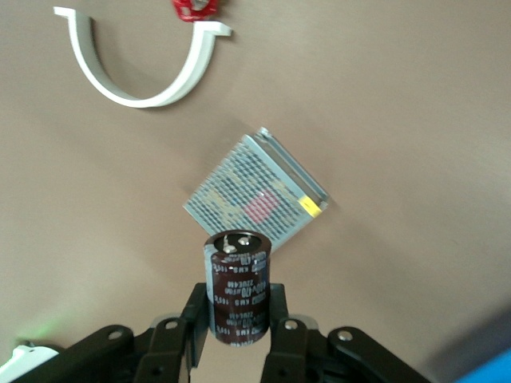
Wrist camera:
Measured along its longest side, the dark brown capacitor is about 5.2 centimetres.
The true width of the dark brown capacitor is 2.8 centimetres.
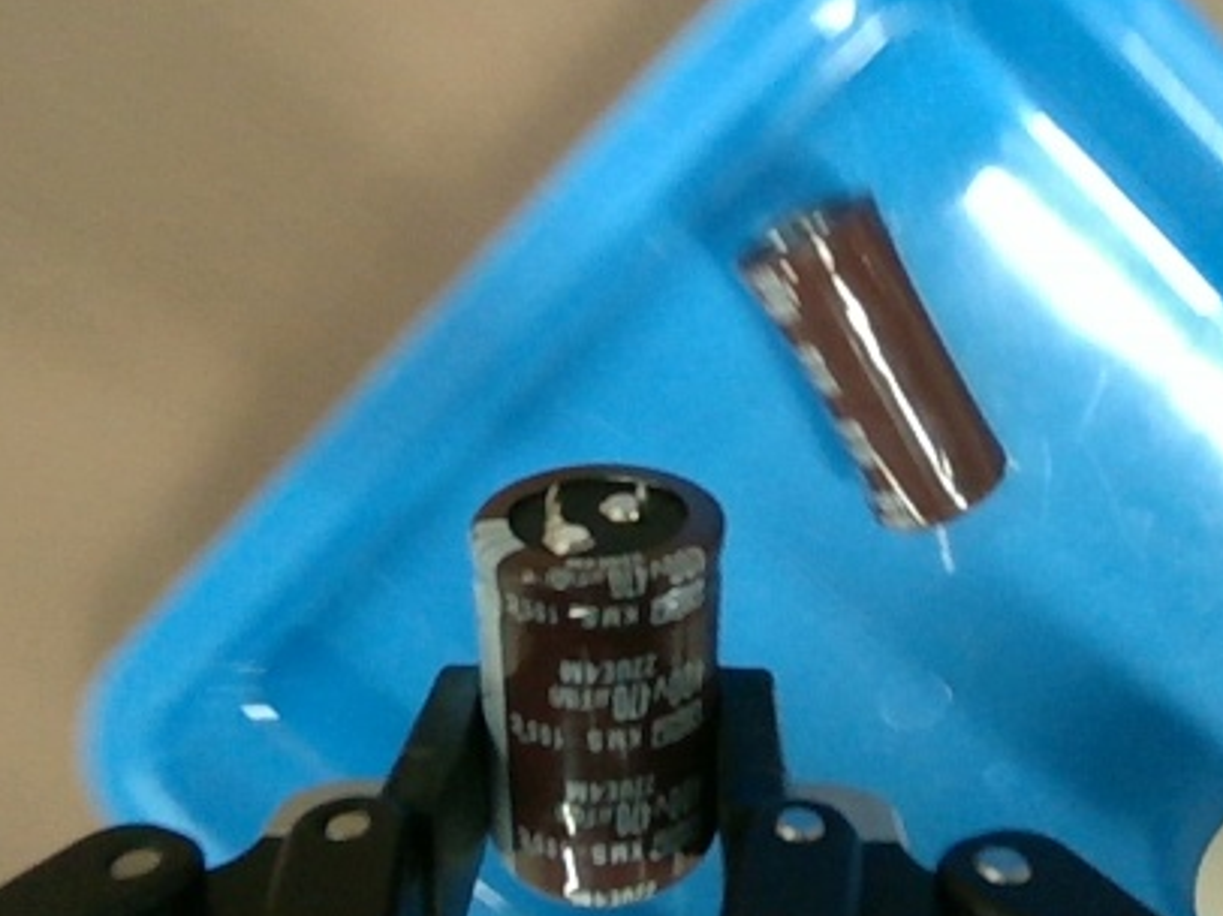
Measured along its longest side, the upright dark brown capacitor is about 5.2 centimetres.
The true width of the upright dark brown capacitor is 2.7 centimetres.
